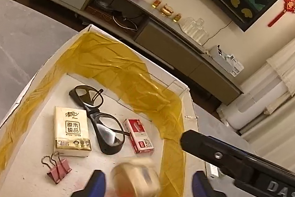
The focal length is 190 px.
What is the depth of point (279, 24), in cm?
149.2
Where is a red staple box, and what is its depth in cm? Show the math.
Location: (139, 136)
Opposite edges: (129, 118), (145, 151)
Span in pixels = √((145 − 129)² + (151 − 118)²) = 37 px
Real span ≈ 7.1 cm
Depth = focal length × real span / span in pixels = 190 × 7.1 / 37 = 36.5 cm
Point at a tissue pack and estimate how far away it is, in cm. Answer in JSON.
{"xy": [71, 131], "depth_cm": 25.8}
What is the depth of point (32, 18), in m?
0.383
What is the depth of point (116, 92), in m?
0.382
